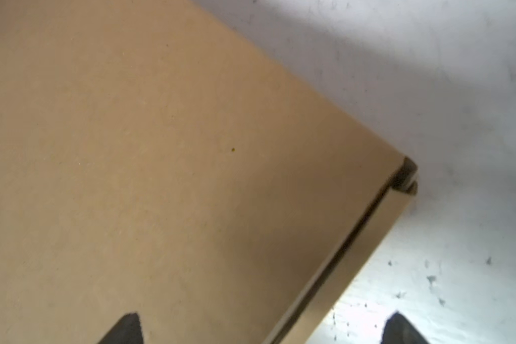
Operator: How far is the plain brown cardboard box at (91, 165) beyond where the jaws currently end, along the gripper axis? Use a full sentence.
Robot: The remaining forward travel before the fingers are even with the plain brown cardboard box at (91, 165) is 80 mm.
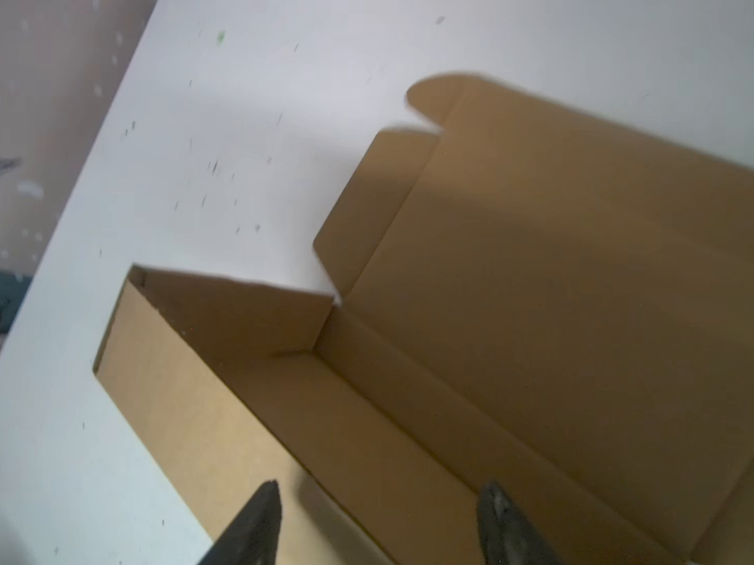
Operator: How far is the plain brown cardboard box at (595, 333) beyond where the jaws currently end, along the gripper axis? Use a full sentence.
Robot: The remaining forward travel before the fingers are even with the plain brown cardboard box at (595, 333) is 135 mm.
